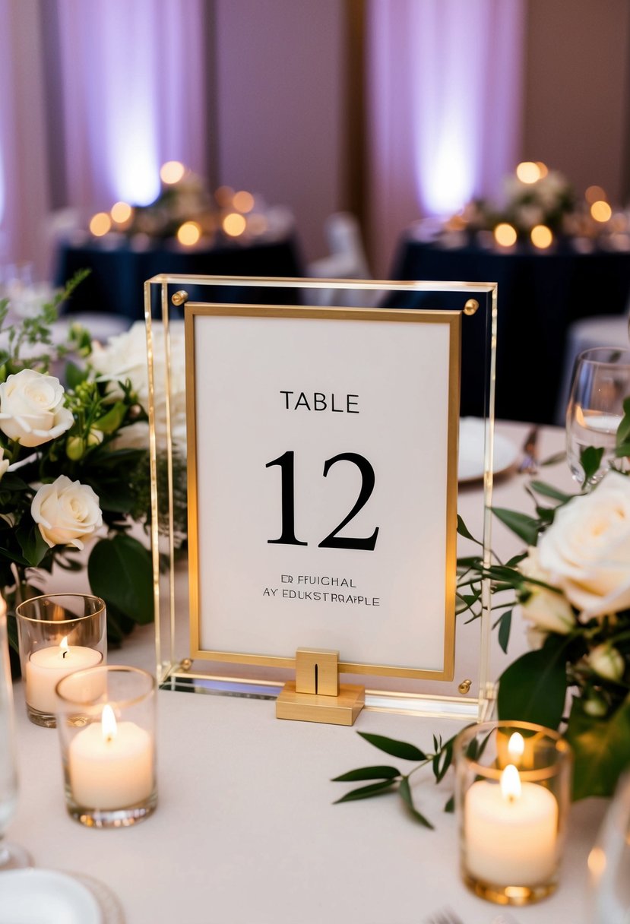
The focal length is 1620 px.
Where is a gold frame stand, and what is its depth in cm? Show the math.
Position in the image: (318, 691)
Opposite edges: (296, 677), (359, 713)
Apparent size = √((359 - 296)² + (713 - 677)²) = 73 px
Physical size ≈ 4.3 cm
Depth = focal length · physical size / apparent size = 1620 · 4.3 / 73 = 95.4 cm
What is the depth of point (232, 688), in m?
0.99
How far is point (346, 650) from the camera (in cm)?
96.7
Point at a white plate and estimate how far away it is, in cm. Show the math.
Position in the image: (476, 451)
Opposite edges: (459, 436), (510, 467)
Apparent size = √((510 - 459)² + (467 - 436)²) = 60 px
Physical size ≈ 4.8 cm
Depth = focal length · physical size / apparent size = 1620 · 4.8 / 60 = 129.6 cm
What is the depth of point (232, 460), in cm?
97.7
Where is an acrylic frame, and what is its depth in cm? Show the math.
Position in the image: (167, 540)
Opposite edges: (248, 278), (371, 707)
Apparent size = √((371 - 248)² + (707 - 278)²) = 446 px
Physical size ≈ 27.3 cm
Depth = focal length · physical size / apparent size = 1620 · 27.3 / 446 = 99.2 cm
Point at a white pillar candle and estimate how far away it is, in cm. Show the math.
Position in the image: (510, 832)
Opposite edges: (505, 768), (519, 884)
Apparent size = √((519 - 505)² + (884 - 768)²) = 117 px
Physical size ≈ 5.7 cm
Depth = focal length · physical size / apparent size = 1620 · 5.7 / 117 = 78.9 cm
